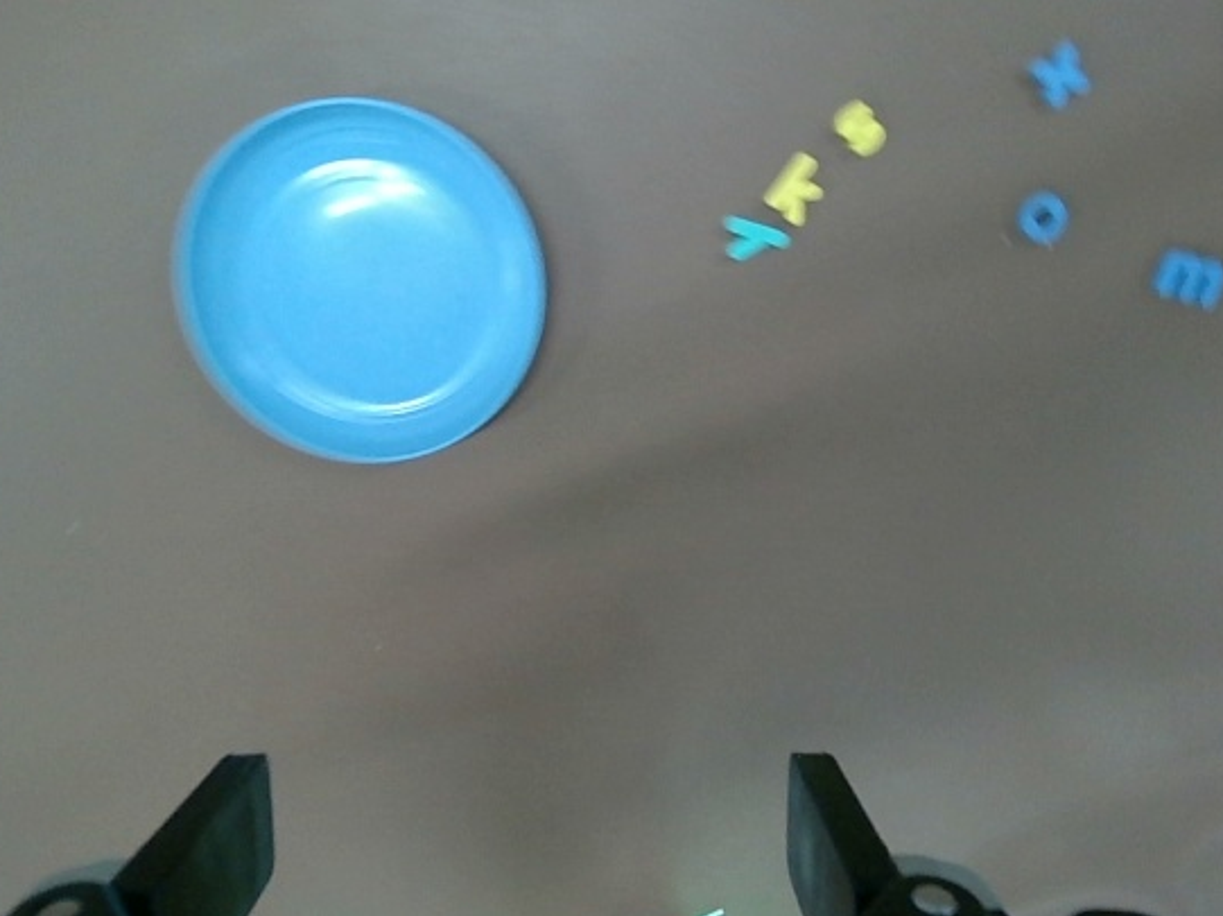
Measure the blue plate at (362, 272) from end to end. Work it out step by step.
Actual size ≈ 20.0 cm
Endpoints: (175, 280), (543, 280)
Apparent size = 543 - 175 = 368 px
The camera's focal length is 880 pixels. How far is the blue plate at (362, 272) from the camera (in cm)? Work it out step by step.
Depth = focal length · actual size / apparent size = 880 · 20.0 / 368 = 47.8 cm
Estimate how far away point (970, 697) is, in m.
0.584
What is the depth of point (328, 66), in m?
0.466
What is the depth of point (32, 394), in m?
0.515
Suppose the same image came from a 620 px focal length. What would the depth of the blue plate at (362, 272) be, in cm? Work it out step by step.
Depth = focal length · actual size / apparent size = 620 · 20.0 / 368 = 33.7 cm
